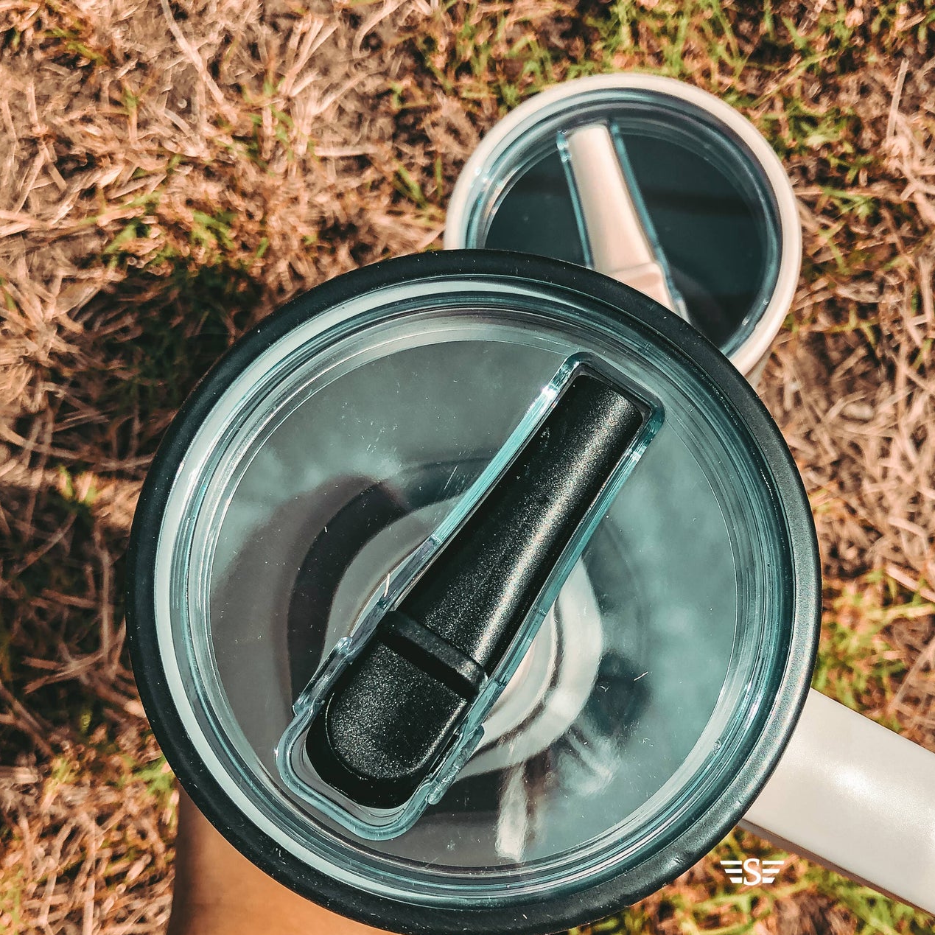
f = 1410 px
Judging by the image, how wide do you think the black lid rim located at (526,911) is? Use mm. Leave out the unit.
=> 108
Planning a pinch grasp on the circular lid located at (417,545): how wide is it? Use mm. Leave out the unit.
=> 111
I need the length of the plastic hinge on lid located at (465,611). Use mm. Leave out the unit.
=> 78
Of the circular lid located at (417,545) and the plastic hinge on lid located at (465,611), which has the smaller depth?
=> plastic hinge on lid
